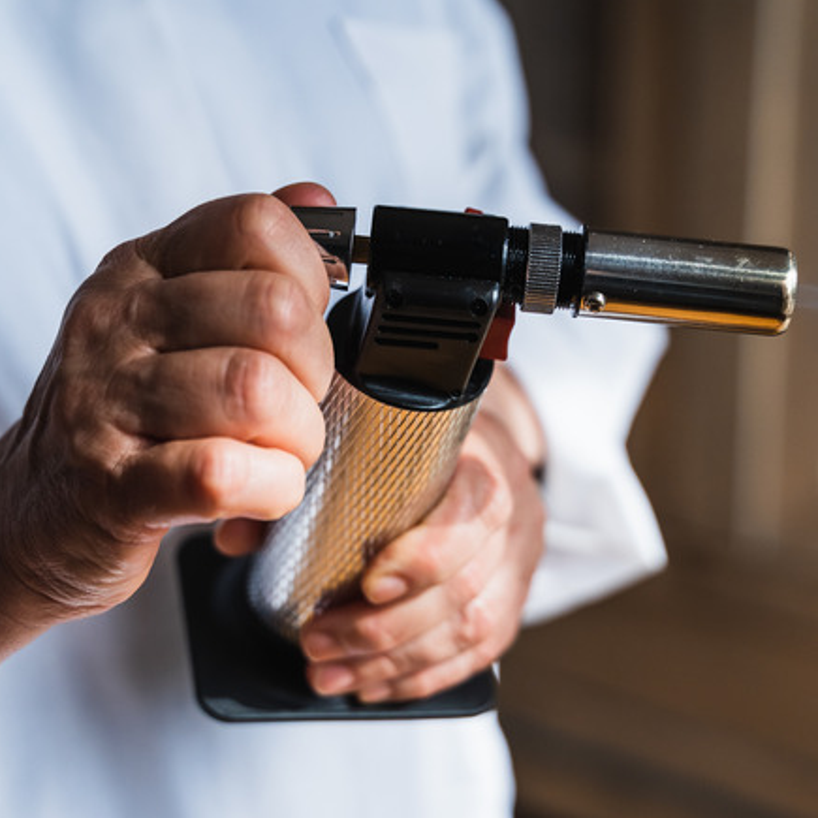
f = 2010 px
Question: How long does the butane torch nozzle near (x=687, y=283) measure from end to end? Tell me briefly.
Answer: The real-world length of the butane torch nozzle near (x=687, y=283) comes to approximately 49 mm.

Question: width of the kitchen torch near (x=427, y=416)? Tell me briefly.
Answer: The estimated width of the kitchen torch near (x=427, y=416) is 120 mm.

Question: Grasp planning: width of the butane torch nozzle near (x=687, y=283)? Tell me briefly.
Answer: The physical width of the butane torch nozzle near (x=687, y=283) comes out to 19 mm.

